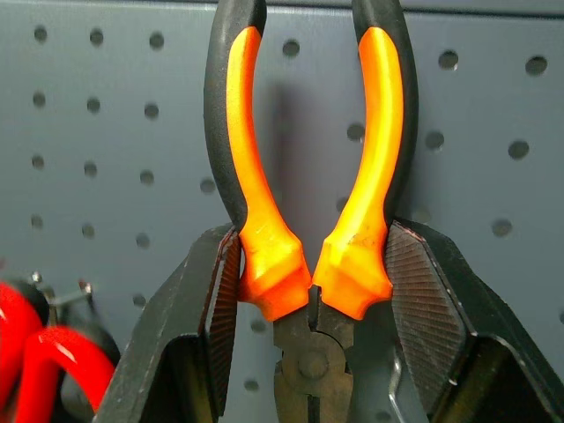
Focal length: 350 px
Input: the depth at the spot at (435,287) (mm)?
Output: Around 69 mm.
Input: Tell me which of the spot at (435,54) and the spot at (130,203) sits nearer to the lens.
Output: The nearer one is the spot at (435,54).
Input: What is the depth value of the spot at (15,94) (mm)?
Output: 146 mm or so.
